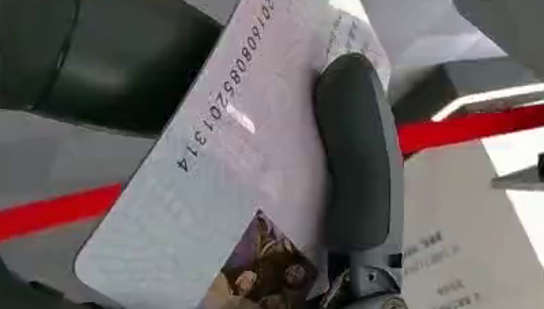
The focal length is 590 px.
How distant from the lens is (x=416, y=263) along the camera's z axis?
3.53 meters

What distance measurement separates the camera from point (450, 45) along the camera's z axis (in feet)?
9.66

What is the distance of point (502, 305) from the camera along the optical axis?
303.7 centimetres

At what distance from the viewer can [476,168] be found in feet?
10.04

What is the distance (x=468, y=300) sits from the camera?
3231 mm

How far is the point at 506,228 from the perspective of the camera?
2962 mm

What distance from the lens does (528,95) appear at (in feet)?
11.13

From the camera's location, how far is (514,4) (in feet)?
3.81
